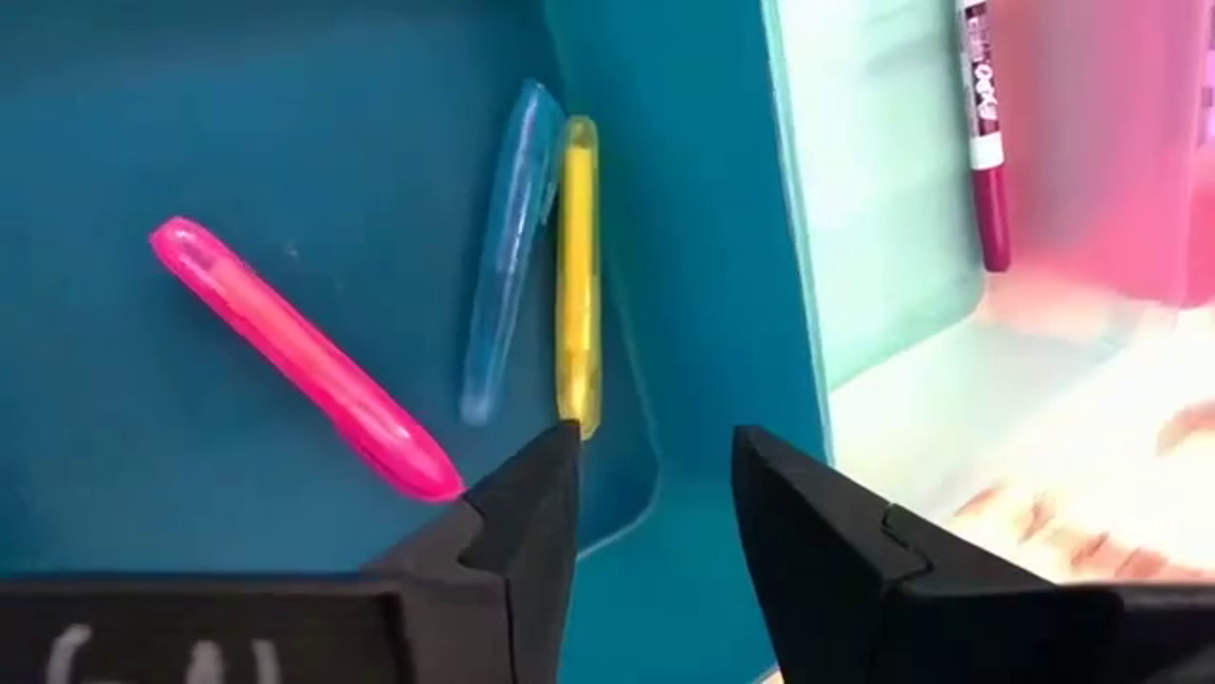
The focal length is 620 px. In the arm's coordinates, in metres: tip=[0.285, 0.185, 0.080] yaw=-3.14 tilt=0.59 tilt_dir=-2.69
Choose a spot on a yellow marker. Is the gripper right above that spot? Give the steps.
Yellow marker: pixel (579, 380)
Where the gripper would land: (512, 392)
Gap right in the image ≈ 0.016 m
Gap up in the image ≈ 0.003 m
Image right, in the arm's axes = (cos(yaw), sin(yaw)) = (cos(-3.14), sin(-3.14)) = (-1.000, -0.002)
Image up, in the arm's axes = (-sin(yaw), cos(yaw)) = (0.002, -1.000)
Move = gap right × image right + gap up × image up = 0.016 × (-1.000, -0.002) + 0.003 × (0.002, -1.000) = (-0.016, -0.003) m
Target = tip + move = (0.285, 0.185) + (-0.016, -0.003) = (0.269, 0.182) m
Length of the move = √((-0.016)² + (-0.003)²) = 0.016 m
Lined up (within 0.02 m)? 0.016 < 0.02, so yes
